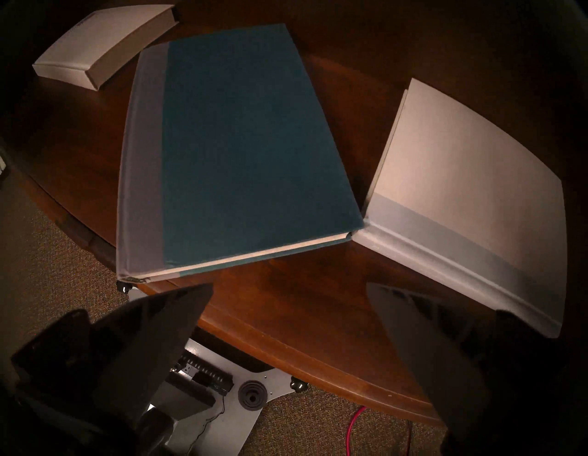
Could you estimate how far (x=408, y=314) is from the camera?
77 mm

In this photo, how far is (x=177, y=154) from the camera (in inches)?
6.01

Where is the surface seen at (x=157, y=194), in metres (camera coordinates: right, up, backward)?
(-0.088, 0.021, -0.142)

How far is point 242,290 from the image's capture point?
0.158 metres

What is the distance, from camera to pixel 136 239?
13.2 centimetres

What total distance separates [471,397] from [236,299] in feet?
0.461

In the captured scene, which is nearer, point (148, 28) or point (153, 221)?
point (153, 221)

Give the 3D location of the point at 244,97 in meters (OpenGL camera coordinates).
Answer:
(-0.037, 0.104, -0.172)

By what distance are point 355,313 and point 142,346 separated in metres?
0.134

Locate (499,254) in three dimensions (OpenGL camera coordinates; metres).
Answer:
(0.169, -0.023, -0.153)

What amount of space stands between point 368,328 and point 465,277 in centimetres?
8.0

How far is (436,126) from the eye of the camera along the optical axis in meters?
0.190

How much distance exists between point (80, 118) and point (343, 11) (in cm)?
30.2

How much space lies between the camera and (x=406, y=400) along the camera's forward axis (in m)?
0.143

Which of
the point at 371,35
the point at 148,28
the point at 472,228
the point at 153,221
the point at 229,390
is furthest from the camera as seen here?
the point at 229,390

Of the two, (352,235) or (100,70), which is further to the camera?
(100,70)

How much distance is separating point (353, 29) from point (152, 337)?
293 millimetres

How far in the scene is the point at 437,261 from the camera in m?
0.150

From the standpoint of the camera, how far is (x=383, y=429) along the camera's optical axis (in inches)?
28.84

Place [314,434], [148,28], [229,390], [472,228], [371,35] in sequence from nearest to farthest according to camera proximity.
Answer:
1. [472,228]
2. [371,35]
3. [148,28]
4. [229,390]
5. [314,434]

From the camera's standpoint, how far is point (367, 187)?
187 mm

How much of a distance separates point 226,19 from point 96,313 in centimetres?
114.8

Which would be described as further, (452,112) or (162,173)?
(452,112)
